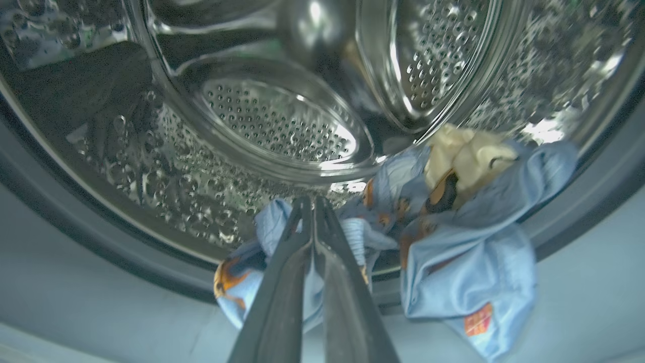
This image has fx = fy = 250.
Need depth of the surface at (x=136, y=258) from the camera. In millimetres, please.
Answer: 169 millimetres.
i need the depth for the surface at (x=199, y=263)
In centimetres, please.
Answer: 19.7 centimetres.
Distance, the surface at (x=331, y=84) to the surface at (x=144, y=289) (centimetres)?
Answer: 33.9 centimetres.
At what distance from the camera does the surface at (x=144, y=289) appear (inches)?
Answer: 6.4 inches.
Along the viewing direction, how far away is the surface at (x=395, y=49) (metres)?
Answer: 0.333 metres.
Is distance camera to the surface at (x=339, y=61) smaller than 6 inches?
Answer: No.
